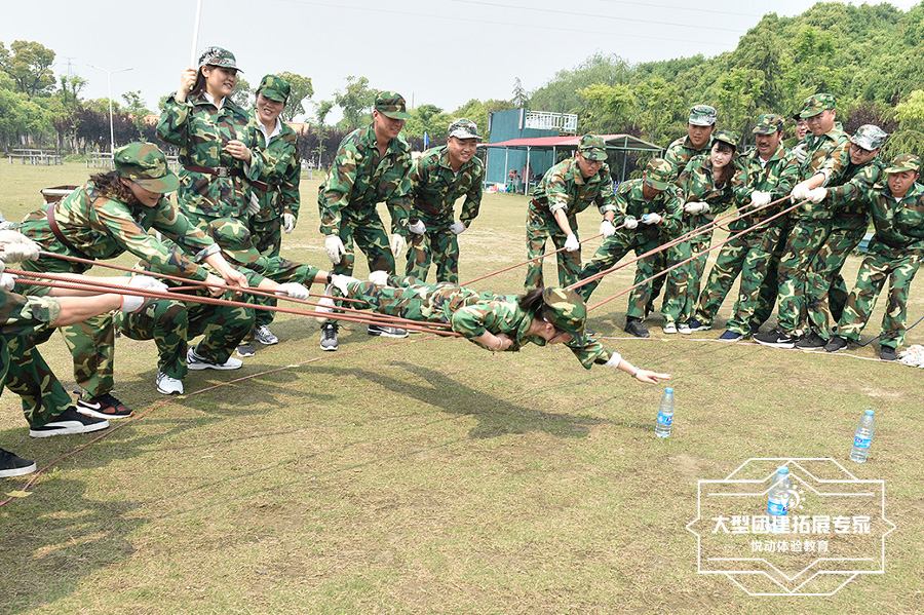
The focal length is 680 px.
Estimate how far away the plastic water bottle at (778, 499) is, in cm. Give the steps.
Edge pixels: (779, 466), (777, 532)
True size ≈ 38.0 cm
Apparent size = √((779 − 777)² + (532 − 466)²) = 66 px
Distance = focal length × true size / apparent size = 680 × 38.0 / 66 = 391.5 cm
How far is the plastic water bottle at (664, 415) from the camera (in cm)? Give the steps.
Edge pixels: (668, 386), (662, 437)
True size ≈ 36.7 cm
Apparent size = √((668 − 662)² + (437 − 386)²) = 51 px
Distance = focal length × true size / apparent size = 680 × 36.7 / 51 = 489.3 cm
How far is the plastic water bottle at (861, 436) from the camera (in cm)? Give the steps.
Edge pixels: (870, 409), (857, 462)
True size ≈ 37.2 cm
Apparent size = √((870 − 857)² + (462 − 409)²) = 55 px
Distance = focal length × true size / apparent size = 680 × 37.2 / 55 = 459.9 cm
